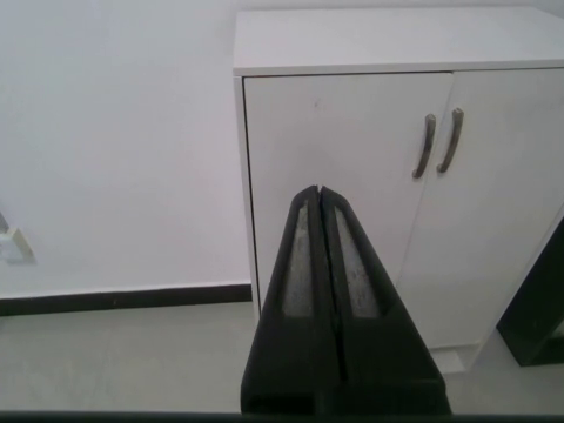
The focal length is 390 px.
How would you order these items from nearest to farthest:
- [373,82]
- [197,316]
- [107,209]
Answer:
1. [373,82]
2. [107,209]
3. [197,316]

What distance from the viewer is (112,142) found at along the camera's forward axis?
761 mm

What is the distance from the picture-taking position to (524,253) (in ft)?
2.16

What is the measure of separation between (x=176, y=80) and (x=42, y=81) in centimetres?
23.0

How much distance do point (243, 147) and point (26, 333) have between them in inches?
36.70

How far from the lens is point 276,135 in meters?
0.46

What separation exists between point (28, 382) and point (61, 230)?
0.39m

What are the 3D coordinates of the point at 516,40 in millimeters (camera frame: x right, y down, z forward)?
(308, -225, 503)

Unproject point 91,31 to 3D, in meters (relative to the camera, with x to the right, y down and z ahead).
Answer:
(-0.311, -0.294, 0.634)

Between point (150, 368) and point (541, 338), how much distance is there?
0.92 m

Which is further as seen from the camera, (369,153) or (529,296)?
(529,296)

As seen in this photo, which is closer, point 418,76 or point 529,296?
point 418,76

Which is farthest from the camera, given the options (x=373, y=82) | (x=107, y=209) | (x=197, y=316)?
(x=197, y=316)

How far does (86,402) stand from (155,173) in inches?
22.29

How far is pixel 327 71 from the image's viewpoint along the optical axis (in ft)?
1.38

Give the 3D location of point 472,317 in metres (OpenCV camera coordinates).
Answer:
(0.391, 0.218, 0.778)

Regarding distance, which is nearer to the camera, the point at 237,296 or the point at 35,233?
the point at 35,233

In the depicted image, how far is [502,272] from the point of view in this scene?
68.8 cm

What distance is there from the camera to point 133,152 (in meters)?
0.78

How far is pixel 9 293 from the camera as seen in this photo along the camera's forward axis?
1006 mm

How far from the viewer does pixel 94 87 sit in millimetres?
691

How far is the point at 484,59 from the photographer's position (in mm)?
441

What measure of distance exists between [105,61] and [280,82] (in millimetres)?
404
